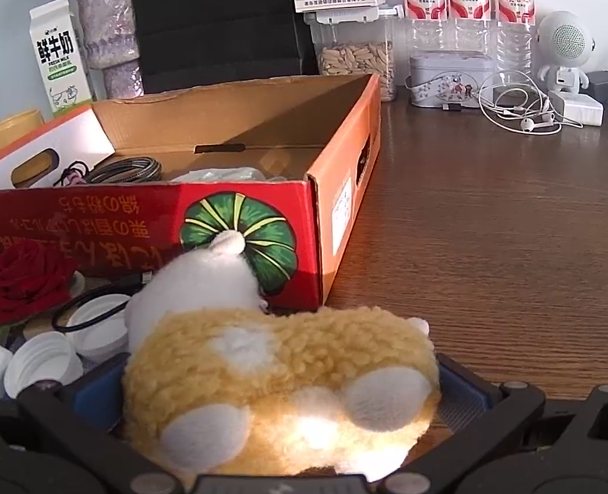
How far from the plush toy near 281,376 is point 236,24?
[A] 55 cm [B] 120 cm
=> [A] 55 cm
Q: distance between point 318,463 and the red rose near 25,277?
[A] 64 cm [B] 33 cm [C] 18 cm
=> [C] 18 cm
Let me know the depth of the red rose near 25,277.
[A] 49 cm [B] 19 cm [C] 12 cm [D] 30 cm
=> [B] 19 cm
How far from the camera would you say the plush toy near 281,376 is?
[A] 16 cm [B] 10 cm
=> [B] 10 cm
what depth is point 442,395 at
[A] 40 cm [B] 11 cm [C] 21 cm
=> [B] 11 cm
